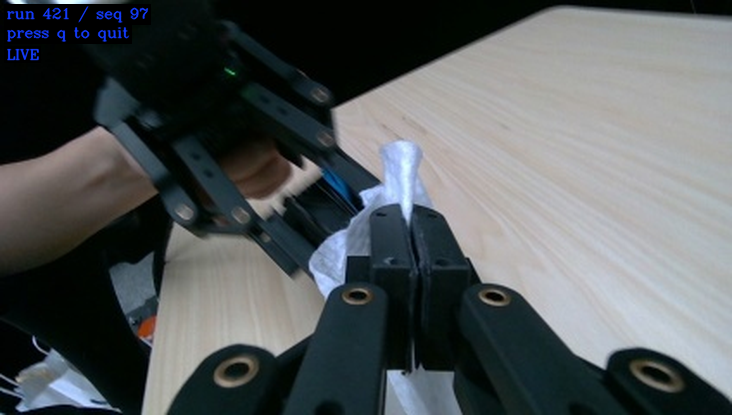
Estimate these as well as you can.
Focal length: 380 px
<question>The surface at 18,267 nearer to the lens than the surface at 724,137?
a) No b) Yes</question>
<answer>a) No</answer>
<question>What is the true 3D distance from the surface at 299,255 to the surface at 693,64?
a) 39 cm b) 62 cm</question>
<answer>a) 39 cm</answer>
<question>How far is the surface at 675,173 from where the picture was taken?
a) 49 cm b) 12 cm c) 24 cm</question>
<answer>c) 24 cm</answer>
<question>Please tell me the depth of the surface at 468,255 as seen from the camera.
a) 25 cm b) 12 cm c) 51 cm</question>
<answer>a) 25 cm</answer>
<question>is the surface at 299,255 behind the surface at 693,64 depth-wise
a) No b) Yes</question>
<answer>a) No</answer>
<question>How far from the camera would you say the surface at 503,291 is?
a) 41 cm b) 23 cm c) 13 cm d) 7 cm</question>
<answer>d) 7 cm</answer>
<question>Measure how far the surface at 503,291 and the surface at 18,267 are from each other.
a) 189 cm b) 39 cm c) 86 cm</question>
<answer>b) 39 cm</answer>
